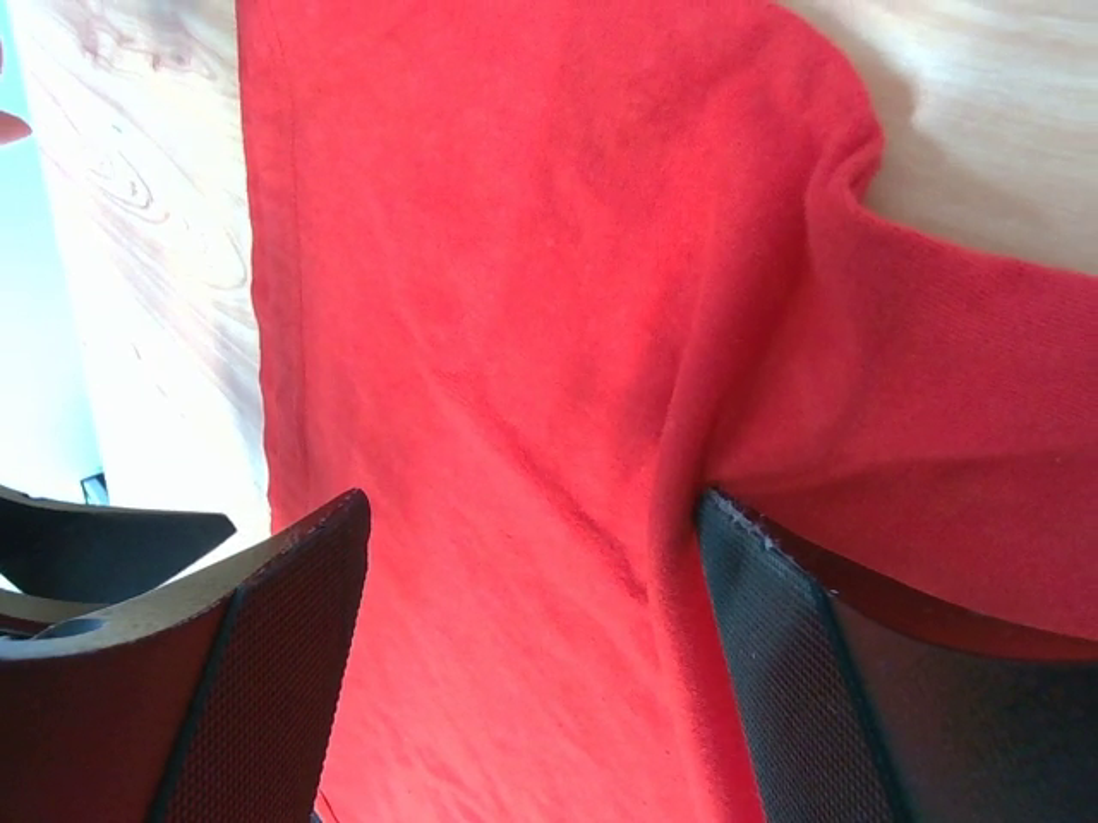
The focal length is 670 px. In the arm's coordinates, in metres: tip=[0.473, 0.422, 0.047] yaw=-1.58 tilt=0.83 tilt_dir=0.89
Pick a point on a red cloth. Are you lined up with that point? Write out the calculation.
Red cloth: at (577, 278)
Going straight down, the gripper lands at: (598, 463)
Error right in the image ≈ -0.007 m
Error up in the image ≈ 0.045 m
Image right, in the arm's axes = (cos(yaw), sin(yaw)) = (cos(-1.58), sin(-1.58)) = (-0.009, -1.000)
Image up, in the arm's axes = (-sin(yaw), cos(yaw)) = (1.000, -0.009)
Move = error right * image right + error up * image up = -0.007 * (-0.009, -1.000) + 0.045 * (1.000, -0.009) = (0.045, 0.007) m
New position = tip + move = (0.473, 0.422) + (0.045, 0.007) = (0.518, 0.429) m
Length of the move = sqrt(0.045^2 + 0.007^2) = 0.046 m
Lined up (within 0.02 m)? 0.046 >= 0.02, so no
